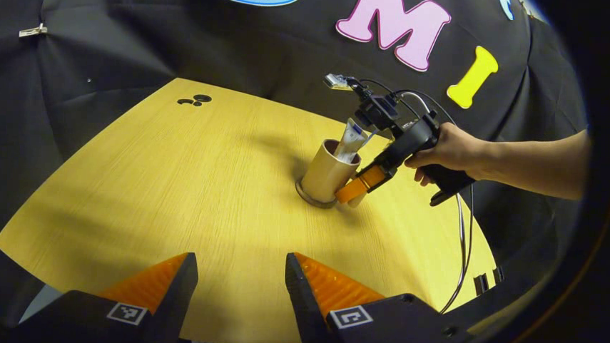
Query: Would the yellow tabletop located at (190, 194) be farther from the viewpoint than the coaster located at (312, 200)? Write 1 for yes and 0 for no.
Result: 0
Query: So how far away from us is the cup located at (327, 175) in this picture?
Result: 35.7 cm
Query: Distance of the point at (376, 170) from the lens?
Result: 32.2 cm
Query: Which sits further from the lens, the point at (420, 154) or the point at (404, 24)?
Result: The point at (404, 24)
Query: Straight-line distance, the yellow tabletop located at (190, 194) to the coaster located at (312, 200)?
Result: 19.8 cm
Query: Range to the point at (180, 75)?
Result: 55.7 cm
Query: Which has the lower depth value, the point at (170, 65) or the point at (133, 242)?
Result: The point at (133, 242)
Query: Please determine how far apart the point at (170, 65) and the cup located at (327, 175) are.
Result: 56.7 cm
